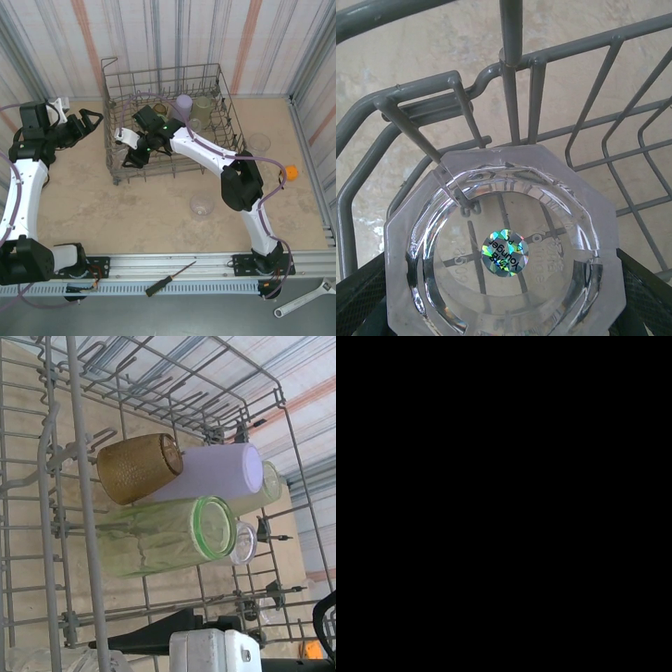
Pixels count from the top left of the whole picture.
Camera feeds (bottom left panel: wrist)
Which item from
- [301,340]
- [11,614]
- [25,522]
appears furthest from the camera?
[301,340]

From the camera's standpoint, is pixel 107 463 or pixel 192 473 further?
pixel 192 473

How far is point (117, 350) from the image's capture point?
53.8 cm

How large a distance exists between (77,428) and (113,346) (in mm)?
412

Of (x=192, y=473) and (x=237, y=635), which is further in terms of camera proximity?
(x=192, y=473)

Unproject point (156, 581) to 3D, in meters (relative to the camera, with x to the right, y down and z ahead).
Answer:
(-0.017, 0.108, 0.503)

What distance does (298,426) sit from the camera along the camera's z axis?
2.547ft

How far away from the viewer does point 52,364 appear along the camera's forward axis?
443 millimetres

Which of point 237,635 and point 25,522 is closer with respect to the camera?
point 237,635

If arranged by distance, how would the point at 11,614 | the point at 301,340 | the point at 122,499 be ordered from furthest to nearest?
the point at 301,340, the point at 122,499, the point at 11,614

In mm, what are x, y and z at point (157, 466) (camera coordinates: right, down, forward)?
(-11, -39, 389)

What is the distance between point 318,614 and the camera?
23.2 centimetres

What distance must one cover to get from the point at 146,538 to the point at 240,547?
0.16m

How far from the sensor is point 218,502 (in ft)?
1.15

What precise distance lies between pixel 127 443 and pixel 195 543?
0.489 feet

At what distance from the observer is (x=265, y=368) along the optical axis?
2.004ft

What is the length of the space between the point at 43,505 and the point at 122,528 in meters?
0.19

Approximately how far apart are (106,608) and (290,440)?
0.59 meters

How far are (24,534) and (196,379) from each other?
15.17 inches

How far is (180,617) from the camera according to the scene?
23.1cm

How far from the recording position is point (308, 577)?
92.3 cm

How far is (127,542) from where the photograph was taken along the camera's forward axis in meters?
0.37

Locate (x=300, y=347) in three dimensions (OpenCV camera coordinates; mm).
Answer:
(206, -244, 575)
